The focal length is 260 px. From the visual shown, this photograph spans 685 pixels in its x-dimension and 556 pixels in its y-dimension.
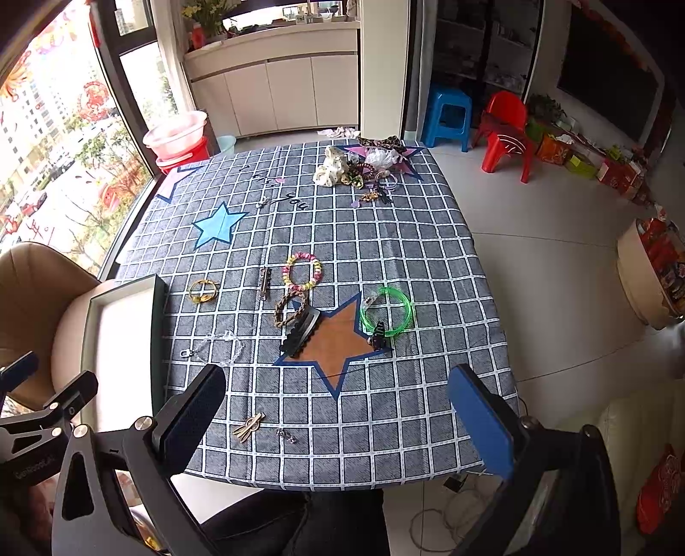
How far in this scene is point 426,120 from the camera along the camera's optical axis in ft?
4.696

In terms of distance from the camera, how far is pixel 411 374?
1.131ft

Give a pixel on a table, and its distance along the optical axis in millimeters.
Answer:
(428, 265), 435 millimeters

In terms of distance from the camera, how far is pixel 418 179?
1.808ft

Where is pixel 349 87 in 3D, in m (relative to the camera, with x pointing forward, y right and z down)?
(1.347, 0.088, -1.348)

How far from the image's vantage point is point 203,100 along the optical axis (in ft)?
4.295

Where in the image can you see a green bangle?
[388,310]

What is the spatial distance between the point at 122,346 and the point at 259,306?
0.972ft

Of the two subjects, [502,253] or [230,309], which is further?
[502,253]

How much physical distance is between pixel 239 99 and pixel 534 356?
226.1 centimetres

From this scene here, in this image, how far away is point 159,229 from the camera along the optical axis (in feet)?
1.688

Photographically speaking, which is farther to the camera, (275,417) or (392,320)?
(392,320)

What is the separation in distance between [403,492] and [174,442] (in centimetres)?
95.6

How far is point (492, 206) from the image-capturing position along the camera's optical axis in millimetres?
1280

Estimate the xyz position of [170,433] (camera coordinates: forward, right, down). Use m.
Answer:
(0.064, -0.053, 0.046)

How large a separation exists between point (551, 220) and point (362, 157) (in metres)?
1.484

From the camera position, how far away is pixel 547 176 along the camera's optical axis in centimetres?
148.6

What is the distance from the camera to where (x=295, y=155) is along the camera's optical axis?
2.013 feet

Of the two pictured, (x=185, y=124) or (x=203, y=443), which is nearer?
(x=203, y=443)
